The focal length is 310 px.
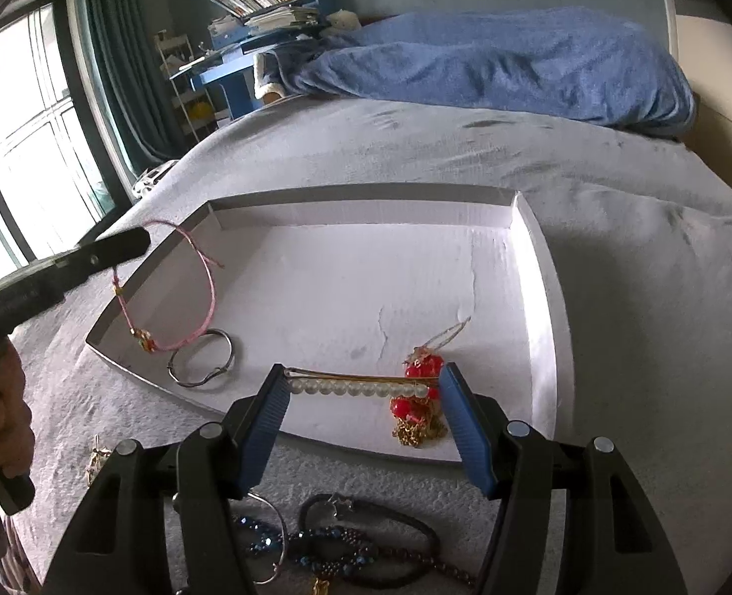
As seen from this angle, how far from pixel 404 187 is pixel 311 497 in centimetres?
21.1

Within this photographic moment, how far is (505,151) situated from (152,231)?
50.5 centimetres

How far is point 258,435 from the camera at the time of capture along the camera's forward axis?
7.9cm

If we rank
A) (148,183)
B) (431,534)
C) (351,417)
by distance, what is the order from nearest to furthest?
(431,534), (351,417), (148,183)

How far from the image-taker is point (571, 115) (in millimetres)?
540

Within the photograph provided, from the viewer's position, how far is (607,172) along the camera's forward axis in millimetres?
302

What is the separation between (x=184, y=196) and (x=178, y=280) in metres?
0.26

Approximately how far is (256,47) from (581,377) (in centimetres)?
161.8

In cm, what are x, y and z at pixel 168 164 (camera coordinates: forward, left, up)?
(139.2, 114.7, 77.8)

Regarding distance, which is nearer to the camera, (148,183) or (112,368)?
(112,368)

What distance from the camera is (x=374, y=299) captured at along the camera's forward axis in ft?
0.63

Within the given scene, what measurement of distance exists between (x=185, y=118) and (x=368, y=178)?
6.852 ft

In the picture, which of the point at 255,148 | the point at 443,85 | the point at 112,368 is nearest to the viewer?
the point at 112,368

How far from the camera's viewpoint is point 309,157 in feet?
1.40

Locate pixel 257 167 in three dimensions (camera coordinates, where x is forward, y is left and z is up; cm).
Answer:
(44.1, 17.5, 21.0)

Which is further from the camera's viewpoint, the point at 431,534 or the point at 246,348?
the point at 246,348

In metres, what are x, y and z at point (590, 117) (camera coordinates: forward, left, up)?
(0.507, -0.563, 0.447)

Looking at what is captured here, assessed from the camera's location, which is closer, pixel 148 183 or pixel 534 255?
pixel 534 255

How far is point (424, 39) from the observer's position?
0.74 m

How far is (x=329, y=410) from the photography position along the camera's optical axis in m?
0.14

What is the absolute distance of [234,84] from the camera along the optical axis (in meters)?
1.45

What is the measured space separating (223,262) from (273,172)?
0.22 metres

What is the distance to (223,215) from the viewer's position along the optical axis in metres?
0.28
